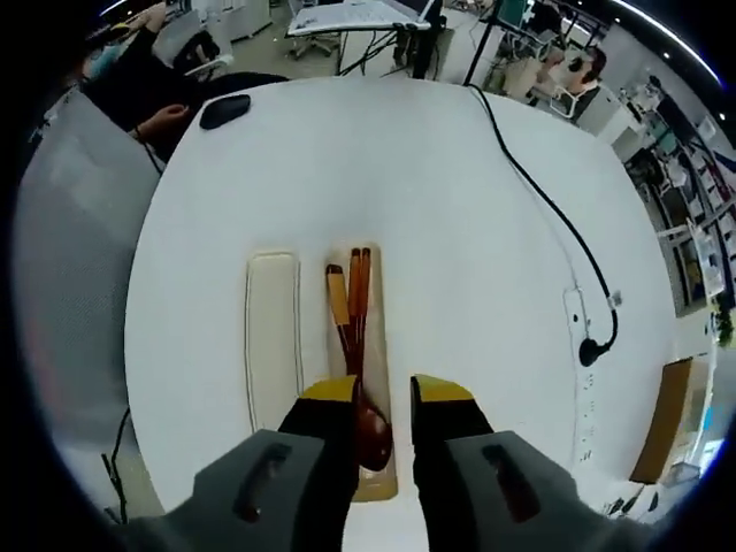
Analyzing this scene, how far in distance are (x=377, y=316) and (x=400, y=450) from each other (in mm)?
129

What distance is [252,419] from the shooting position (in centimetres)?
17.0

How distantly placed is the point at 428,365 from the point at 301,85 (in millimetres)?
488

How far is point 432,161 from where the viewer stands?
29.2cm

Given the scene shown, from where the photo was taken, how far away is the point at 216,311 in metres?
0.201

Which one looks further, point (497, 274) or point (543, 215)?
point (543, 215)

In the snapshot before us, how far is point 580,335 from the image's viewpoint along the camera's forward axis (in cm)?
23.0

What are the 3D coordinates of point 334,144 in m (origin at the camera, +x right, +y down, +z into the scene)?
(-0.061, -0.163, 0.286)

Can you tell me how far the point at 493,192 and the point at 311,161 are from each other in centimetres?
23.8

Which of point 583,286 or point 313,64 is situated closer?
point 583,286

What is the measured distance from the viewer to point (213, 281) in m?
0.211

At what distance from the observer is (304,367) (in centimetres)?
19.5

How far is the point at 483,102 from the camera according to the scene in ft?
1.236

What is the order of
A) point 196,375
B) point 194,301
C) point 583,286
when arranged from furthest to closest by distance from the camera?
point 583,286
point 194,301
point 196,375

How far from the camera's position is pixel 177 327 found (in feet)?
0.615

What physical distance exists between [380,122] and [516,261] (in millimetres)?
267

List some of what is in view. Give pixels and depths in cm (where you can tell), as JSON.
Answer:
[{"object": "black cable", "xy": [552, 207]}, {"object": "wooden spoon", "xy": [342, 311], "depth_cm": 20.4}, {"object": "power strip", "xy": [581, 335], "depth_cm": 23.1}, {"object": "beige cutlery case", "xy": [375, 335], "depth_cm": 20.1}, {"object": "black mouse", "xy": [224, 109], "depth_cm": 27.8}]

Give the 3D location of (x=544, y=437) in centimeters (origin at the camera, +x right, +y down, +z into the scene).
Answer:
(19.2, 19.9, 18.3)
